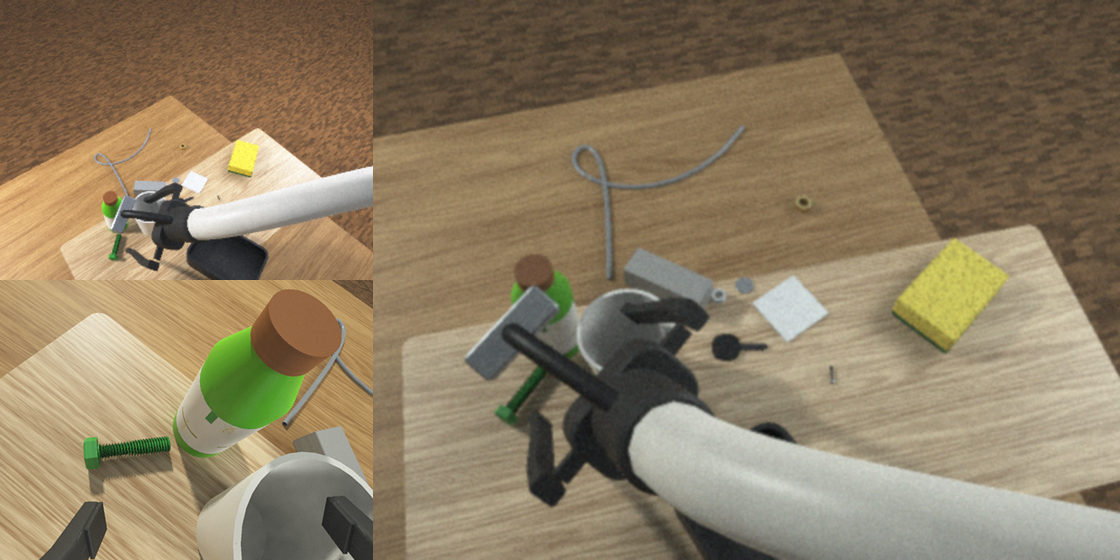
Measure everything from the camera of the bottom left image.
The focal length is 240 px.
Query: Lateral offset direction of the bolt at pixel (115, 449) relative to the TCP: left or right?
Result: Pretty sure it's left.
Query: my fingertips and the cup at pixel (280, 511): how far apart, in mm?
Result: 70mm.
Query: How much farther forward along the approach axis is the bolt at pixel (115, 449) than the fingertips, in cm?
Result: Around 5.1cm forward.
